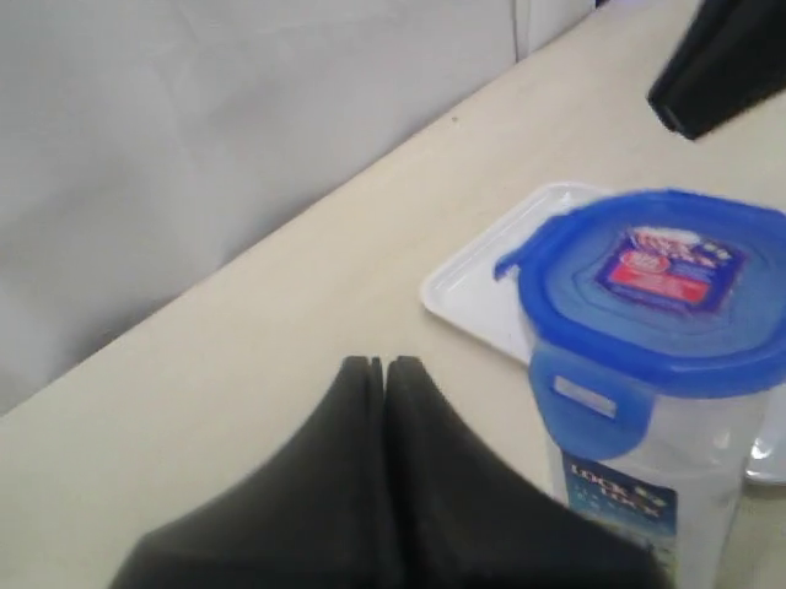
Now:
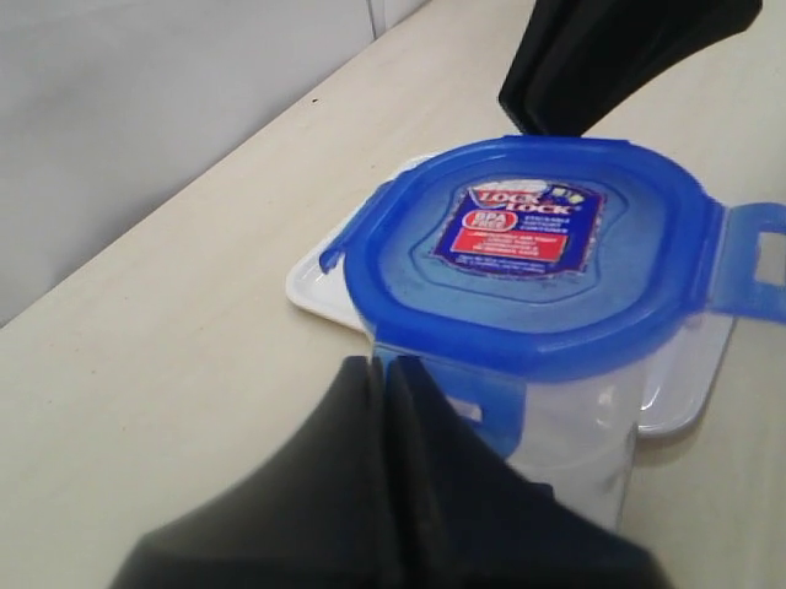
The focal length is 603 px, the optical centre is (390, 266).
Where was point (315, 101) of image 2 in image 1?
[454, 119]
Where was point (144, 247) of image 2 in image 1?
[297, 239]
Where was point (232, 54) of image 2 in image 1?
[387, 74]
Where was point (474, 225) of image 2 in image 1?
[631, 263]
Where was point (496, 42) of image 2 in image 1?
[639, 75]
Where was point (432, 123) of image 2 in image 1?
[567, 151]
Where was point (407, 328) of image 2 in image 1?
[568, 339]
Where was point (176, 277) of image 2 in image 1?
[324, 270]
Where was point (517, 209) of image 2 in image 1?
[670, 256]
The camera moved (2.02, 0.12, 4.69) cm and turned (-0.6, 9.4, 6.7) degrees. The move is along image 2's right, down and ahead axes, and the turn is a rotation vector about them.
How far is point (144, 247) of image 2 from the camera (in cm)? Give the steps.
Match in image 1: (297, 239)
Lens distortion: small
Corrected for the turn = (297, 239) rotated by (0.6, -9.4, -6.7) degrees = (189, 249)
Parallax in x = 189 - 144 = 45 px
Pixels from centre = 189 - 390 = -201 px
Depth = (focal length · move right - pixels from centre · move ahead) / parallax = (603 · 2.02 - (-201) · 4.69) / 45 = (1218.06 - (-942.69)) / 45 = 2160.75 / 45 = 48.0 cm
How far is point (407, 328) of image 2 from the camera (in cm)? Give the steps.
Match in image 1: (568, 339)
Lens distortion: small
Corrected for the turn = (568, 339) rotated by (0.6, -9.4, -6.7) degrees = (471, 315)
Parallax in x = 471 - 407 = 64 px
Pixels from centre = 471 - 390 = 81 px
Depth = (focal length · move right - pixels from centre · move ahead) / parallax = (603 · 2.02 - 81 · 4.69) / 64 = (1218.06 - 379.89) / 64 = 838.17 / 64 = 13.1 cm
